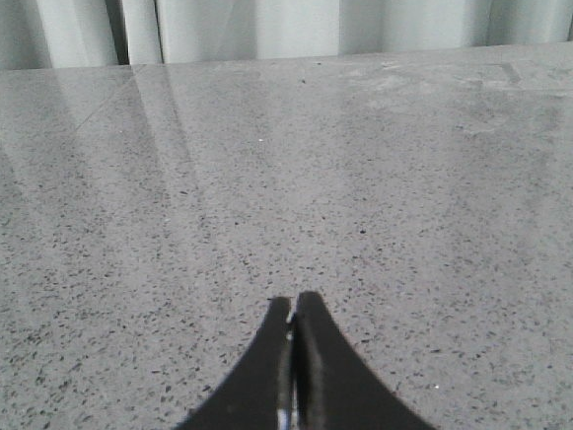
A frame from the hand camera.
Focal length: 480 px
- Which is the more faraway one, the spot at pixel (91, 394) or the spot at pixel (75, 233)?
- The spot at pixel (75, 233) is the farther one.
- depth of the spot at pixel (567, 23)
No need to be exact.
- I'd estimate 61 cm.
- Is the spot at pixel (97, 176) at a shallower depth than the spot at pixel (263, 269)?
- No.
- how far is the spot at pixel (97, 176) from the spot at pixel (263, 269) in real life
No need to be exact.
- That's roughly 17 cm.
- Relative to the camera, is the spot at pixel (9, 185) nearer than the spot at pixel (362, 298)?
- No.
- I need the actual distance from the spot at pixel (75, 233) to the spot at pixel (91, 394), not the on-screen one. No need to be exact.
- It's about 13 cm.
- How far is the spot at pixel (362, 298) located from the spot at pixel (9, 185)? No need to be exact.
- 27 cm
